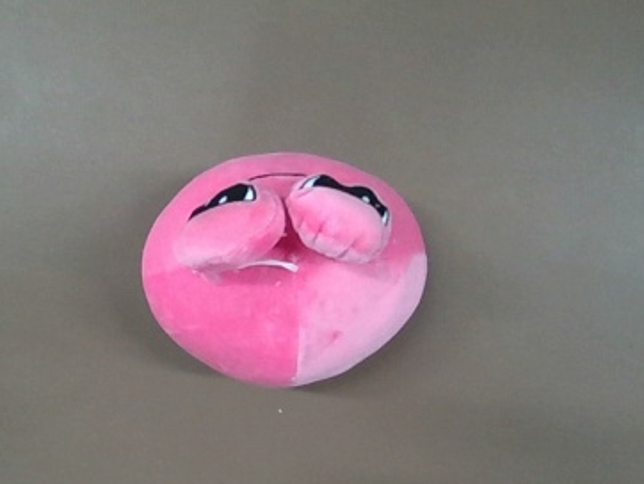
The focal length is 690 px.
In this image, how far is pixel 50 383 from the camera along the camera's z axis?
0.52 metres

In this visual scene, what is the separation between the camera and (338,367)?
0.44 meters

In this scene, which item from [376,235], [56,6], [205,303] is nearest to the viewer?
[376,235]

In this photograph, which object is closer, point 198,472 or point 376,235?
point 376,235

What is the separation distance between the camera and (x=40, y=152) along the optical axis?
52.2 centimetres

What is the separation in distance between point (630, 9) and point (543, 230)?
17.0 cm

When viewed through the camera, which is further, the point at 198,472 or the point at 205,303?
the point at 198,472

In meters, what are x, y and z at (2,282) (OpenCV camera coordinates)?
(-0.252, 0.031, 0.521)

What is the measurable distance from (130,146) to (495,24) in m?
0.29

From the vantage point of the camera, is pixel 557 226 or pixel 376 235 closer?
pixel 376 235

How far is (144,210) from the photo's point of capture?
527 millimetres

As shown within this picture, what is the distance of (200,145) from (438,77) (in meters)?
0.18

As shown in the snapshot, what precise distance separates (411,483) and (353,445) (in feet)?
0.18

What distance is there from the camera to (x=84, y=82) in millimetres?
523

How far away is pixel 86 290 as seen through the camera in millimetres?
525

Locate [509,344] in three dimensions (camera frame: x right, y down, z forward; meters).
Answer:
(0.144, 0.080, 0.543)

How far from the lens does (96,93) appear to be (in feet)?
1.72

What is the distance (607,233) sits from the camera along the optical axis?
0.55 metres

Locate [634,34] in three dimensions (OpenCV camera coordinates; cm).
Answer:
(22.7, -15.0, 54.5)

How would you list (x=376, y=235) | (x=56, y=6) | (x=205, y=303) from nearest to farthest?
(x=376, y=235) < (x=205, y=303) < (x=56, y=6)

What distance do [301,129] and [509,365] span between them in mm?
243

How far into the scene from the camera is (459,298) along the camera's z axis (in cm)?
54.1

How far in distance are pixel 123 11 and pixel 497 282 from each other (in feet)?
1.15
